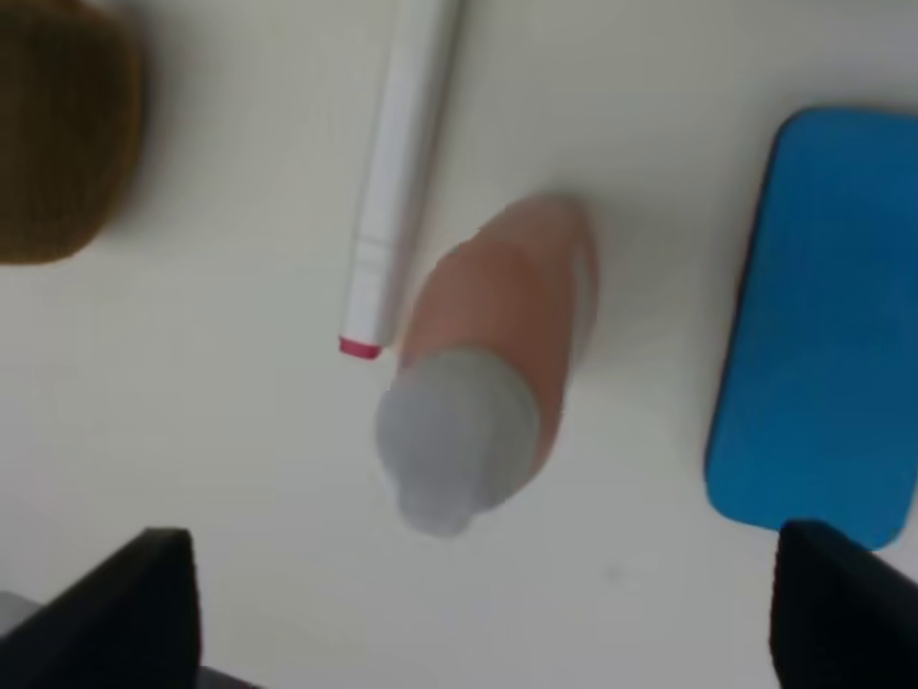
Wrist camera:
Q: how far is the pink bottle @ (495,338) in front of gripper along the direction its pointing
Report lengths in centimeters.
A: 4.7 cm
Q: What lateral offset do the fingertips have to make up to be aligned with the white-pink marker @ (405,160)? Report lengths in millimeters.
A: 19 mm left
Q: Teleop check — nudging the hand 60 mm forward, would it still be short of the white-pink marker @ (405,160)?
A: yes
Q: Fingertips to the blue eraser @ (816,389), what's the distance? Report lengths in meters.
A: 0.134 m
